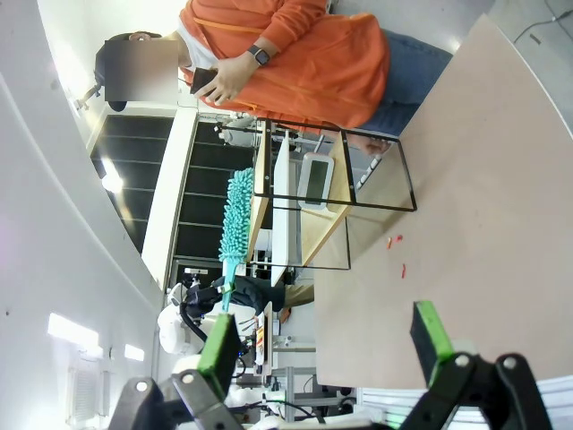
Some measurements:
> Find the distance between the surface at [423, 51] and the camera. (in millimeters) Answer in a sentence.
It's about 773 millimetres away.
> what is distance of the surface at [464, 101] to the camera
(in millimeters) Answer in a sentence.
It's 512 millimetres away.
> The surface at [452, 116] — depth, in millimeters? Answer in a sentence.
I'd say 549 millimetres.
> How much distance separates the camera from the surface at [448, 159], in millimeters? Tell me briefly.
Estimated at 565 millimetres.
> I want to know how far the surface at [106, 206] is from the camera. (in millimeters) Answer in a sentence.
It's roughly 2895 millimetres from the lens.
